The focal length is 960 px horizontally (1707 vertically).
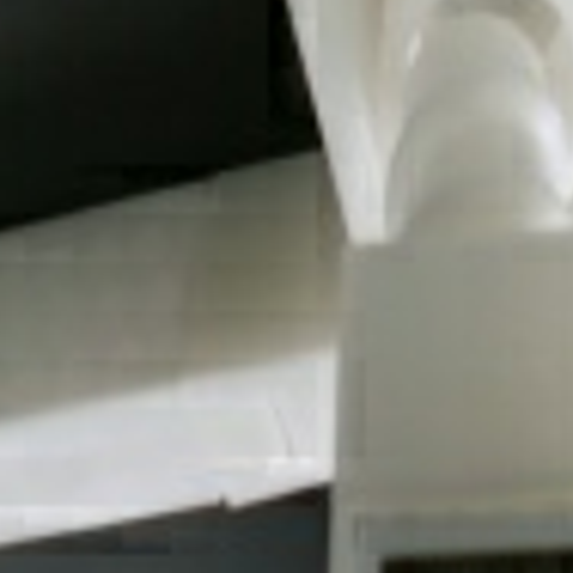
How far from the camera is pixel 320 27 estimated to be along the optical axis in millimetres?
134

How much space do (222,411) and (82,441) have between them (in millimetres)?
28

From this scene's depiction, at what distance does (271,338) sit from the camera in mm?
172

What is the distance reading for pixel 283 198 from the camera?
0.607 ft

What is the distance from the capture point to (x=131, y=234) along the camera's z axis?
0.197 meters

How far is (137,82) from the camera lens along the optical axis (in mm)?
188

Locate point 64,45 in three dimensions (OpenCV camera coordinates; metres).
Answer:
(-0.041, -0.025, 0.187)

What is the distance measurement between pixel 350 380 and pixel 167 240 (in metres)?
0.112

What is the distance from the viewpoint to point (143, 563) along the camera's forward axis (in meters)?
0.263

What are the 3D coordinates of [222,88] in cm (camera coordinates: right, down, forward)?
(-1.2, -2.1, 18.4)

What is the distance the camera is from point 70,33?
0.608ft

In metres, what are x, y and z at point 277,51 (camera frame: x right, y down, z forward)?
(-0.002, -0.024, 0.178)

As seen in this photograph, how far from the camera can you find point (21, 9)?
0.606 feet

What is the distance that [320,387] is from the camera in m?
0.170
